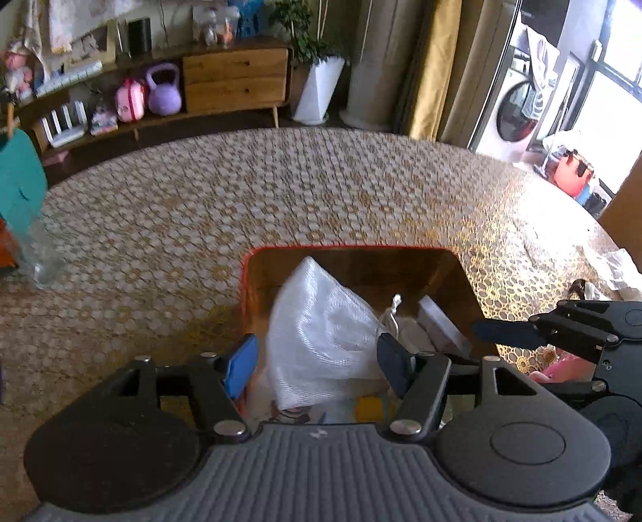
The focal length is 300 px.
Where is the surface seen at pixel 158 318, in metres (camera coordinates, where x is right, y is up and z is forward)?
(-0.144, -0.046, 0.242)

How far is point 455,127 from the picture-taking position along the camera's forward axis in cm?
142.3

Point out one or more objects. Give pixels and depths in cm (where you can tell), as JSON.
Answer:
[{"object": "white mesh bag", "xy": [321, 337]}, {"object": "dark cord", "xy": [578, 287]}, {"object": "red-rimmed box", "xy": [441, 254], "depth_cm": 24.9}]

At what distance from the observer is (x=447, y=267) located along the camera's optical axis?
25.3 centimetres

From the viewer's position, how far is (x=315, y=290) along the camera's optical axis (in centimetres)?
16.0

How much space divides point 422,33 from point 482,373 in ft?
5.272

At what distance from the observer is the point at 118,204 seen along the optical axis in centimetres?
32.9

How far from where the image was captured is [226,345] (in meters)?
0.237

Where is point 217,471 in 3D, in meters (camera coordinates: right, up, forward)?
(-0.019, -0.039, 0.046)

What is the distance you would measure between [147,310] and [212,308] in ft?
0.210

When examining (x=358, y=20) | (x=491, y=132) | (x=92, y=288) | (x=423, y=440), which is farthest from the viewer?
(x=491, y=132)

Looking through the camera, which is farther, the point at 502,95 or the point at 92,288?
the point at 502,95

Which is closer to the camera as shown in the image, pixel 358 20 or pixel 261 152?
pixel 261 152

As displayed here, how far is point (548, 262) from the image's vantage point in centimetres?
35.7

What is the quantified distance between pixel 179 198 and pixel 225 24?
1314 millimetres

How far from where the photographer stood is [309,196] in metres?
0.370

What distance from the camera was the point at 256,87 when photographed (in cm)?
124.9

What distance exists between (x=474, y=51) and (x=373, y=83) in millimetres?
592
